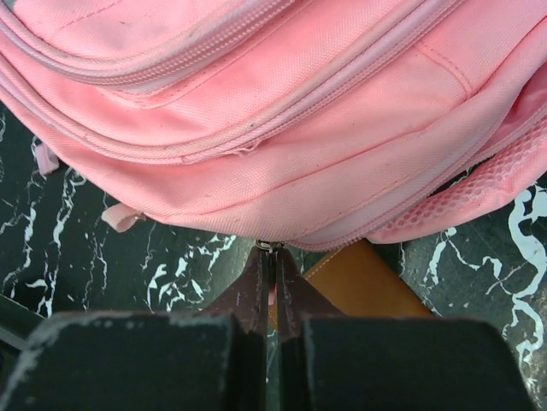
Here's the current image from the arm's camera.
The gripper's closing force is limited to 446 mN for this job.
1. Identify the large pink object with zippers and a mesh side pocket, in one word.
Backpack
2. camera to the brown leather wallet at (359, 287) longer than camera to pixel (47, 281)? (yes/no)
no
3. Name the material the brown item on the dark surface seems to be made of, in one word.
Leather
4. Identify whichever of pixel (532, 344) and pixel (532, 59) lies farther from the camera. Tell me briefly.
Probably pixel (532, 344).
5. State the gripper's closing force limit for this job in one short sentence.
The closing force limit is 446 mN.
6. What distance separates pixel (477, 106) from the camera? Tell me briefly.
Roughly 13.2 cm from the viewpoint.
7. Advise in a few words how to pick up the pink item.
Grip a fold of fabric firmly
